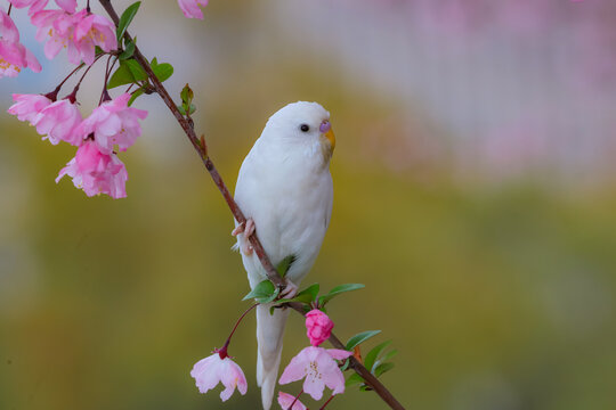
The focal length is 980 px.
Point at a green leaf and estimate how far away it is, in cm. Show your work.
Pixel: (339, 292)
Opposite edges: (318, 301), (364, 285)
Apparent size = √((364 − 318)² + (301 − 285)²) = 49 px
True size ≈ 2.4 cm
Distance from the camera = focal length × true size ÷ apparent size = 980 × 2.4 ÷ 49 = 48.0 cm
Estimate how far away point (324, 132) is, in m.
0.554
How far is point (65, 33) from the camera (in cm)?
46.7
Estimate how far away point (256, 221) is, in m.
0.575
